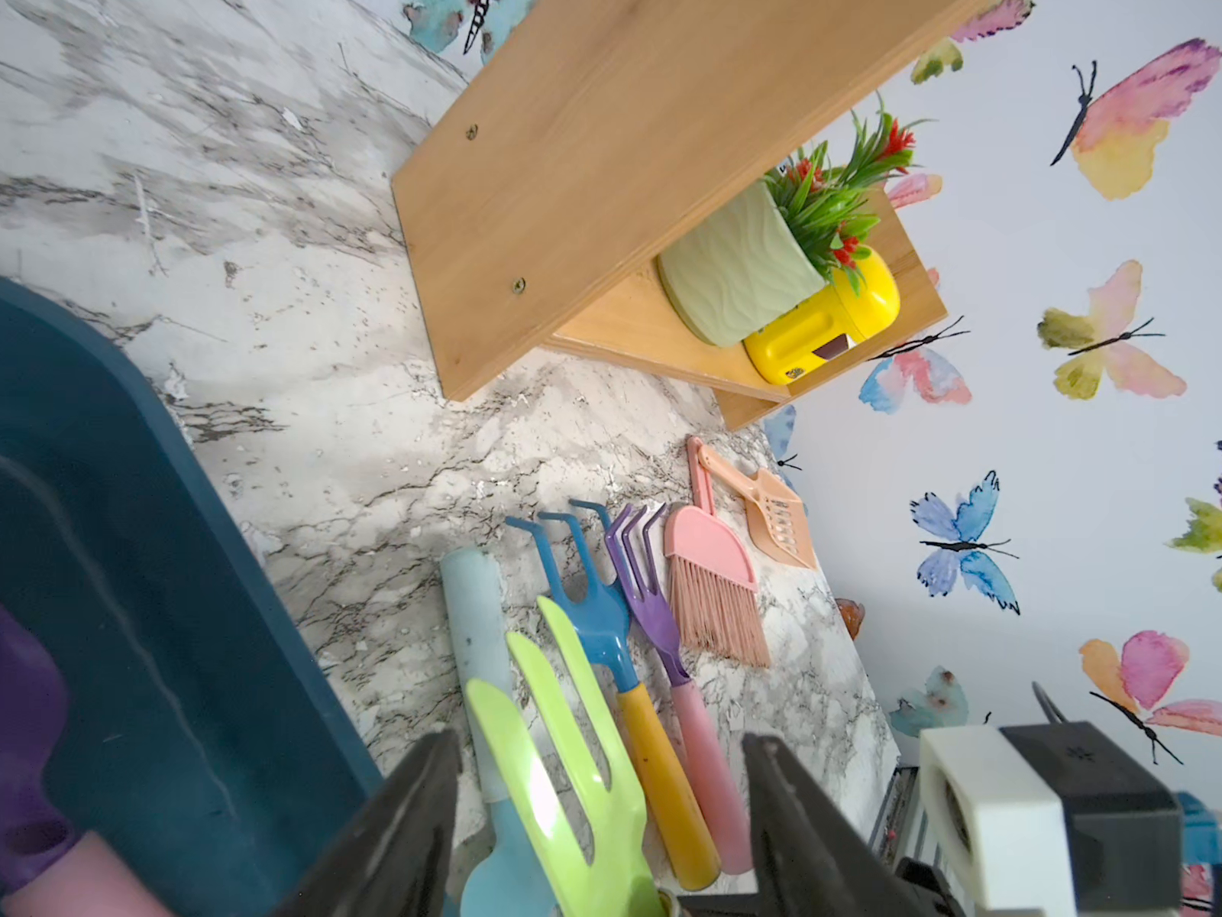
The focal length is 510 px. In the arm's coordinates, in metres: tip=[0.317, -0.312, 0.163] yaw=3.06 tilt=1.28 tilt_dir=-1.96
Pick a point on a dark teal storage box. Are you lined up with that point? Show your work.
Dark teal storage box: pixel (211, 762)
Where the gripper would land, going straight down: (301, 830)
Error right in the picture: about -0.034 m
Error up in the picture: about 0.014 m
Picture right, in the arm's axes = (cos(yaw), sin(yaw)) = (cos(3.06), sin(3.06)) = (-0.997, 0.082)
Picture up, in the arm's axes = (-sin(yaw), cos(yaw)) = (-0.082, -0.997)
Move = error right * picture right + error up * picture up = -0.034 * (-0.997, 0.082) + 0.014 * (-0.082, -0.997) = (0.033, -0.017) m
Goal = tip + move = (0.317, -0.312) + (0.033, -0.017) = (0.350, -0.329) m
Distance to move = sqrt(0.033^2 + (-0.017)^2) = 0.037 m
Lined up (within 0.02 m)? 0.037 >= 0.02, so no
